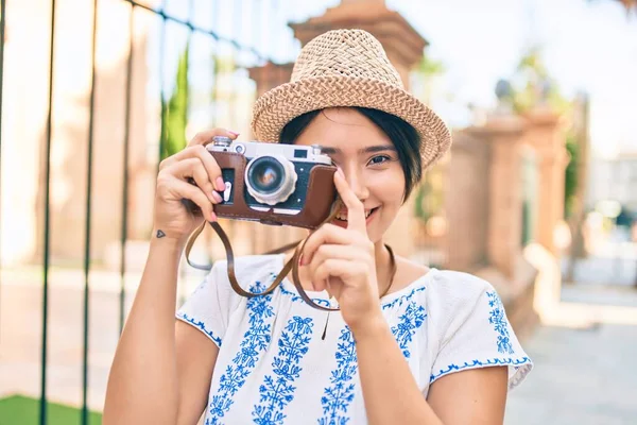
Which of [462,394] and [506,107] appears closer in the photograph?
[462,394]

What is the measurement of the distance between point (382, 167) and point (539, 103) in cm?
933

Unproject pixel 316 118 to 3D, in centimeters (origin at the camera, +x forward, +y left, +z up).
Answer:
(146, 0, 21)

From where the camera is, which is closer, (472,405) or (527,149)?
(472,405)

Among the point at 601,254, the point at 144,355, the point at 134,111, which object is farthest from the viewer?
the point at 601,254

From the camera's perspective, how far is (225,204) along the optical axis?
131cm

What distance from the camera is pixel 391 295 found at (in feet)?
4.79

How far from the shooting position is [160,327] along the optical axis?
131cm

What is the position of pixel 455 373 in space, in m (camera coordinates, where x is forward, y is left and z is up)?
(1.29, -0.27, -0.32)

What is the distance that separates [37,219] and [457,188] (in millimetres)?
8852

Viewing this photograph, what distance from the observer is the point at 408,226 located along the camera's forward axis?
357 centimetres

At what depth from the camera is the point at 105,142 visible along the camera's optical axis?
514 inches

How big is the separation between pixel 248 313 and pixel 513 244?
5.58 meters

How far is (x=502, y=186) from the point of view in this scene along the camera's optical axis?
21.7 feet

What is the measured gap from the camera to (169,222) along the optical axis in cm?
133

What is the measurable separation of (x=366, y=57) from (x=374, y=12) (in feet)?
5.02

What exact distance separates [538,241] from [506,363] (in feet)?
29.3

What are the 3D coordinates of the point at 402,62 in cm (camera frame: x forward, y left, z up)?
(318, -42, 74)

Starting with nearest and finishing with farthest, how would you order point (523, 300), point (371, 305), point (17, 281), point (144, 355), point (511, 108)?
point (371, 305) < point (144, 355) < point (523, 300) < point (511, 108) < point (17, 281)

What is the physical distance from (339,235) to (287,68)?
219 centimetres

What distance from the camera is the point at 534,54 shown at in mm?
20094

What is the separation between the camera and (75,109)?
1271cm

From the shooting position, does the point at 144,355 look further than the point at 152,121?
No
